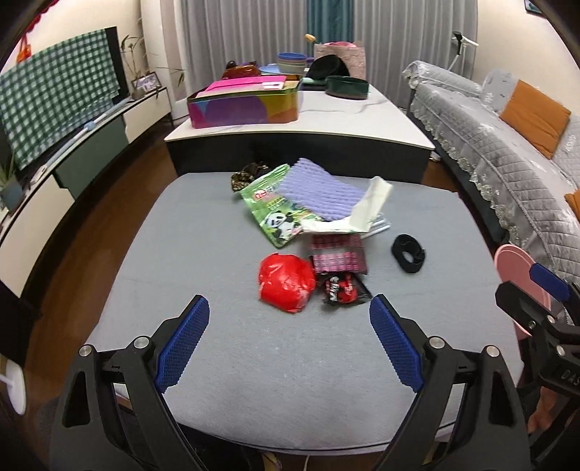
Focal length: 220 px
camera frame is x right, y up, z backward. where is the pink patterned packet, in mm?

(61, -25, -274)

Suppose the camera sits at the origin with axes x right, y up, z backward. Where, in mm, is the white wrapper?

(96, 30, -284)

